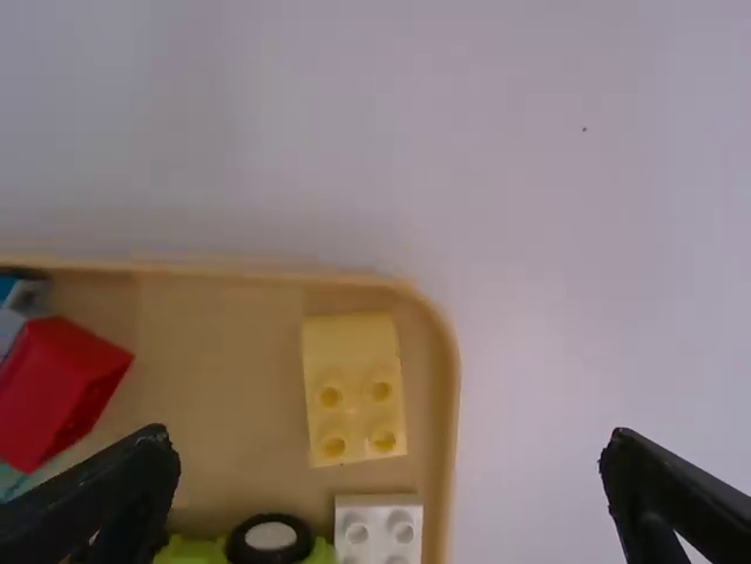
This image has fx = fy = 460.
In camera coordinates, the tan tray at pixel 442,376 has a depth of 17 cm.
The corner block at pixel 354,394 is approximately 3 cm in width.
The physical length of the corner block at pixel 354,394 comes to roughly 5 cm.
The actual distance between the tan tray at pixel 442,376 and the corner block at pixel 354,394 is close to 4 cm.
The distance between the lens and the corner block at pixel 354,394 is 15 cm.
